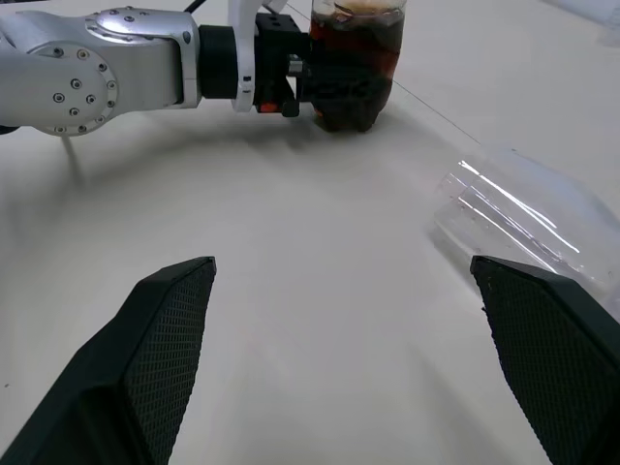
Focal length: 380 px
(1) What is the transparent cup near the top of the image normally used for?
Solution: It is normally used for holding a beverage to drink.
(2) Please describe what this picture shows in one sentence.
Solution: A white and grey robotic arm with a black gripper is at a clear cup of dark liquid on a pale surface, with a clear plastic object lying to the right and two dark gripper fingers in the foreground.
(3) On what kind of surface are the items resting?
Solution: A plain, whitish tabletop.
(4) In terms of distance to the camera, which is greater: pixel x=56, y=246 or pixel x=201, y=131?
Solution: My answer is pixel x=201, y=131.
(5) what depth is the drink seen at x=351, y=71 at
Solution: The drink seen at x=351, y=71 sits about 27.3 cm away.
(6) Give an estimate of the distance between pixel x=187, y=317 and the drink seen at x=351, y=71.
Solution: Somewhere around 24.1 cm.
